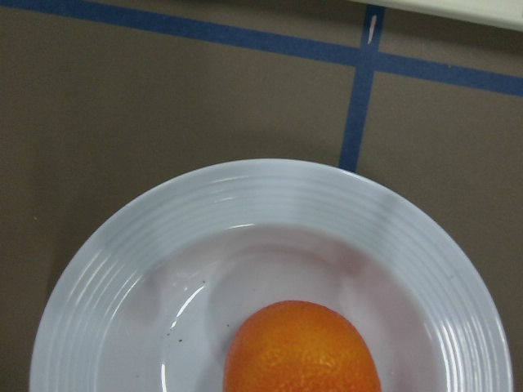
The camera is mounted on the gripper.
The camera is 21.1 cm above the table.
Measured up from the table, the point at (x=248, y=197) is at 3.5 cm.
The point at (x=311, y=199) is 3.4 cm above the table.
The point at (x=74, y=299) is 3.8 cm above the table.
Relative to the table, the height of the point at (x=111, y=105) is 0.0 cm.
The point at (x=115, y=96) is 0.0 cm above the table.
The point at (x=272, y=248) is 2.0 cm above the table.
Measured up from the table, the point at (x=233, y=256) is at 2.0 cm.
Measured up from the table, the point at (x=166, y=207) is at 3.6 cm.
